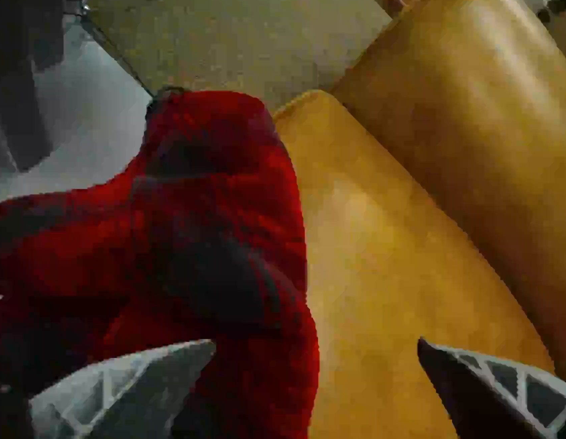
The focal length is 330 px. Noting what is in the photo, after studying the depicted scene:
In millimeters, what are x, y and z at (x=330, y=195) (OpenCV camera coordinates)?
(42, -23, 295)

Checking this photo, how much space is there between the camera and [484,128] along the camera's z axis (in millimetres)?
312

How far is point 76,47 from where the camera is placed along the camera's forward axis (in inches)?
28.40

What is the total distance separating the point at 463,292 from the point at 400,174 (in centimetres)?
14.4

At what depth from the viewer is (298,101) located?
36.5 cm

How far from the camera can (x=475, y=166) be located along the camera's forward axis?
33.0 cm

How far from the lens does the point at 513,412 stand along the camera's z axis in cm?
5.7

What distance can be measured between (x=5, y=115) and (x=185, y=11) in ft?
2.396

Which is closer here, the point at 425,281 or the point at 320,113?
the point at 425,281

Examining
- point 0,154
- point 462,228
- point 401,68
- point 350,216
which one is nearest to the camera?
point 350,216

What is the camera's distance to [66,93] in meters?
0.673

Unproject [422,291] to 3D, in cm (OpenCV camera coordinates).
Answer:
(12.9, 6.5, 28.6)

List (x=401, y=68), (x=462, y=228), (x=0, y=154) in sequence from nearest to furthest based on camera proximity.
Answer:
(x=401, y=68)
(x=462, y=228)
(x=0, y=154)

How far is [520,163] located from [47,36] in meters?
0.804

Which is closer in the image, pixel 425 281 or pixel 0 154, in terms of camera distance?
pixel 425 281

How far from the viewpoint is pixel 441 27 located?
0.302 meters

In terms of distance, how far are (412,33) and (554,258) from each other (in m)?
0.294

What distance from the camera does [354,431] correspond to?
207 millimetres

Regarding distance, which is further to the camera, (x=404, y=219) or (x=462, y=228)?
(x=462, y=228)

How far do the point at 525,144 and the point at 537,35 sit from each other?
13.0 centimetres

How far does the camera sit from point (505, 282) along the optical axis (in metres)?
0.379

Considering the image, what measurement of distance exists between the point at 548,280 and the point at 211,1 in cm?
118.7

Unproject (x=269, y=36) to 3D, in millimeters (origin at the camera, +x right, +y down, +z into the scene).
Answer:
(-50, -616, 1104)
